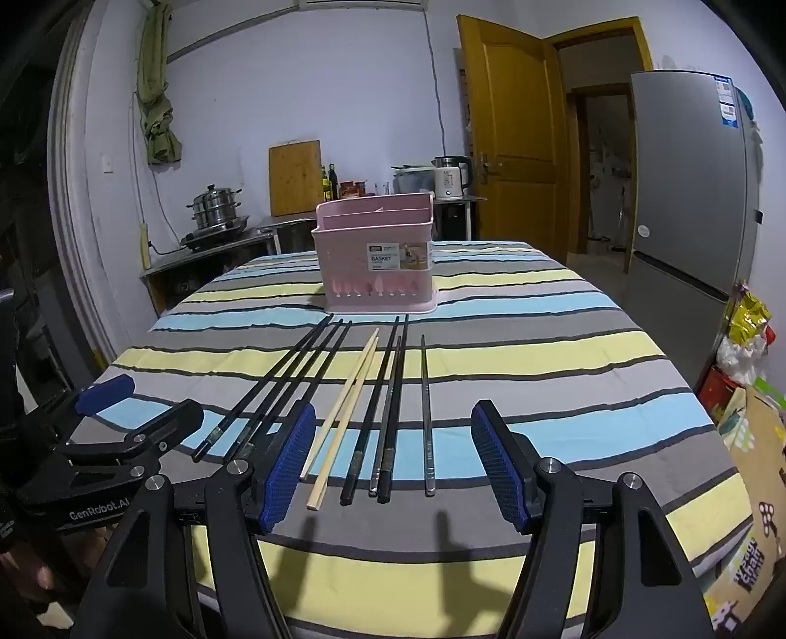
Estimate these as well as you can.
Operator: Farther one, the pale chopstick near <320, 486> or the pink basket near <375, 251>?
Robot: pink basket
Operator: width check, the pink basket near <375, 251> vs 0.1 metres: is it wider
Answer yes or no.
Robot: yes
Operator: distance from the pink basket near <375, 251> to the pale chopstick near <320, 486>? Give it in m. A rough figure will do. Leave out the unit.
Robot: 0.26
